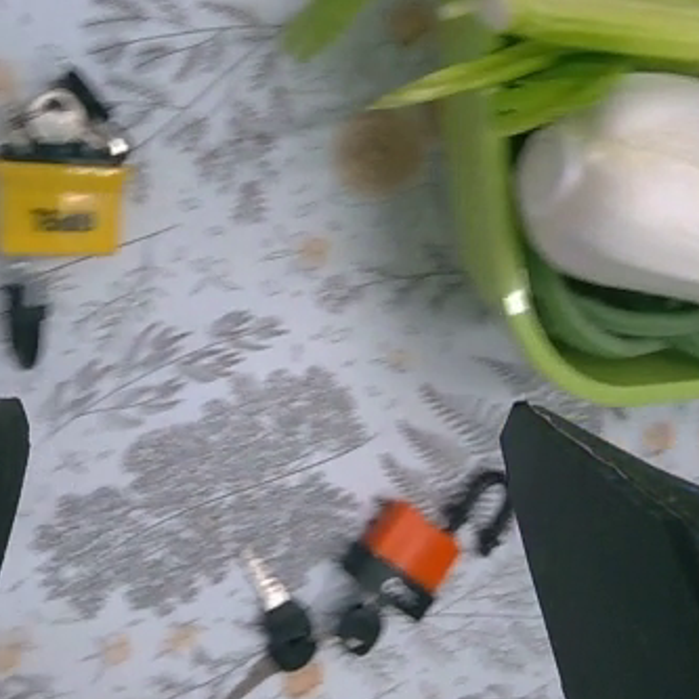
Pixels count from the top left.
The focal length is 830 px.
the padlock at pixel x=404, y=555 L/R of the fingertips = right
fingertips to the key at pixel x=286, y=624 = 25.4 centimeters
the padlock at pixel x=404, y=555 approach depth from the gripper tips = 7.5 centimeters
